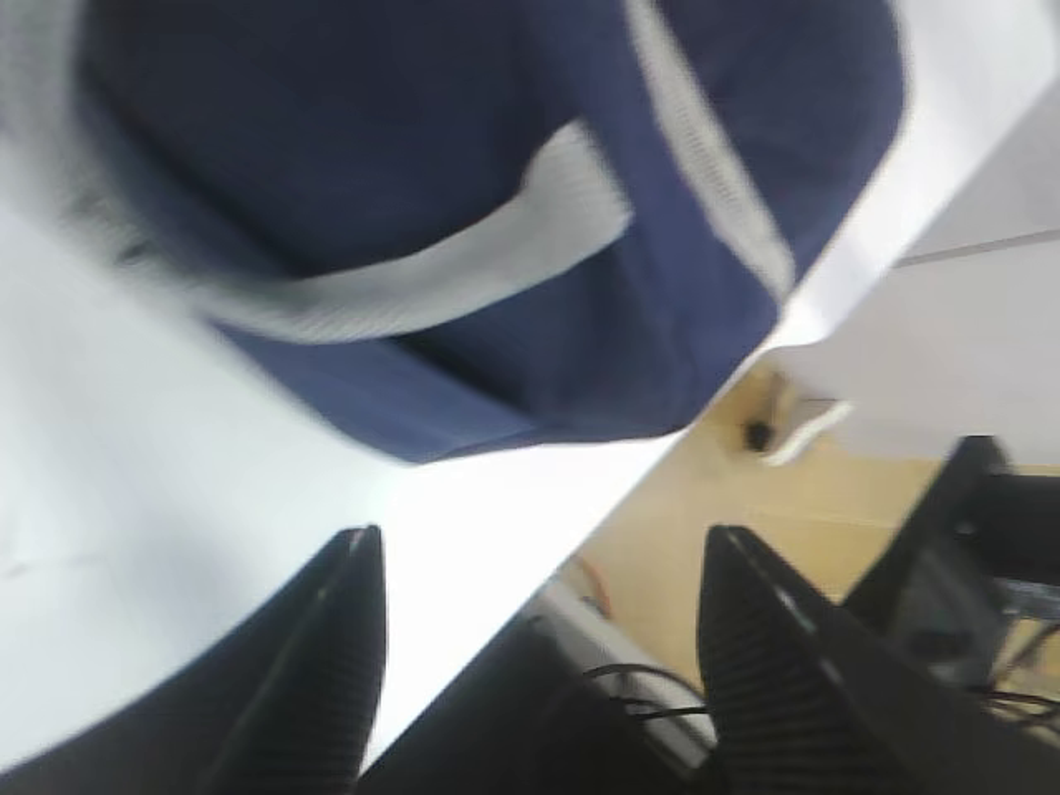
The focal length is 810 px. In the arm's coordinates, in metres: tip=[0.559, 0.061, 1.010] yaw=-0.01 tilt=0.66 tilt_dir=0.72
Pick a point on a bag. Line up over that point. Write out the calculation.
Bag: pixel (491, 224)
Where the gripper would land: (244, 475)
Error right in the image ~ 0.005 m
Error up in the image ~ 0.060 m
Image right, in the arm's axes = (cos(yaw), sin(yaw)) = (cos(-0.01), sin(-0.01)) = (1.000, -0.010)
Image up, in the arm's axes = (-sin(yaw), cos(yaw)) = (0.010, 1.000)
Move = error right * image right + error up * image up = 0.005 * (1.000, -0.010) + 0.060 * (0.010, 1.000) = (0.006, 0.060) m
Goal = tip + move = (0.559, 0.061) + (0.006, 0.060) = (0.565, 0.121) m
Length of the move = sqrt(0.006**2 + 0.060**2) = 0.060 m
Lined up to begin with (within 0.02 m)? 0.060 >= 0.02, so no
